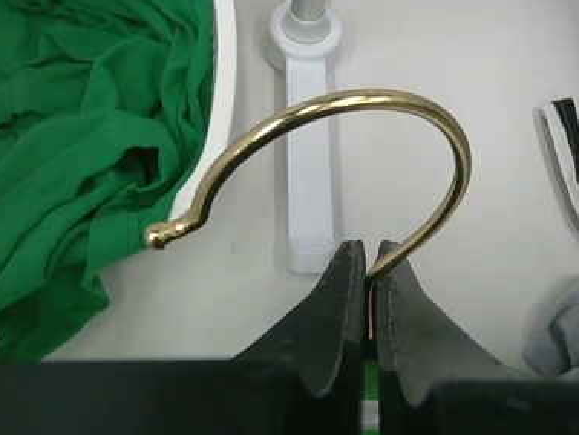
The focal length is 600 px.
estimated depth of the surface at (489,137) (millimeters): 439
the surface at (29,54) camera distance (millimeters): 435
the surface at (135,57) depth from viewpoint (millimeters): 384
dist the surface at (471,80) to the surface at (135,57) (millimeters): 251
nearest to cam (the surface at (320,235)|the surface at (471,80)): surface at (320,235)
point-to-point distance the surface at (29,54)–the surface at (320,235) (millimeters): 241
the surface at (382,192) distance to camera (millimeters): 421
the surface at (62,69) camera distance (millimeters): 422
